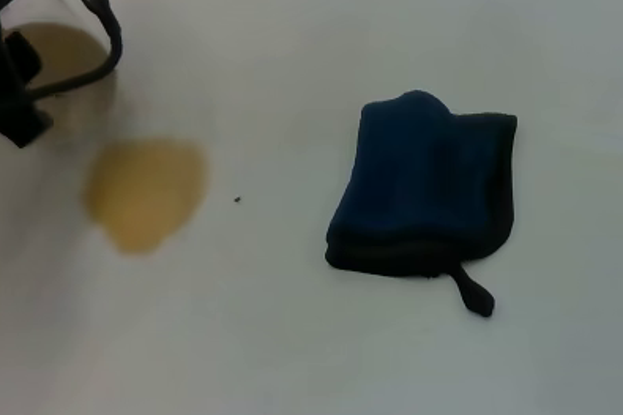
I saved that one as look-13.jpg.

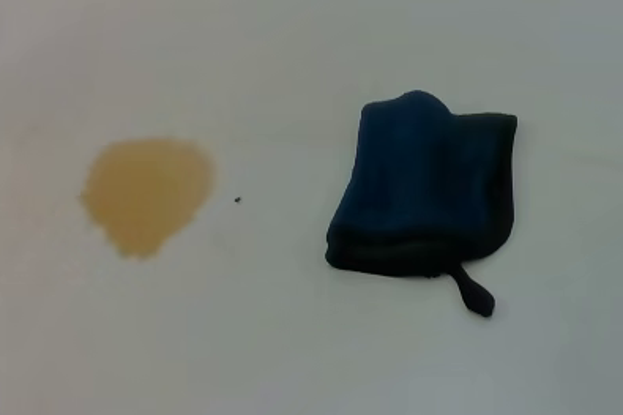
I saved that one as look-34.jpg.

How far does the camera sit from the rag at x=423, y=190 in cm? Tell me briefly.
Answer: About 56.6 centimetres from the camera.
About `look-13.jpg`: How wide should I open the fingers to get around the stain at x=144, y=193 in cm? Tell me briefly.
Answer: It measures about 7.4 centimetres.
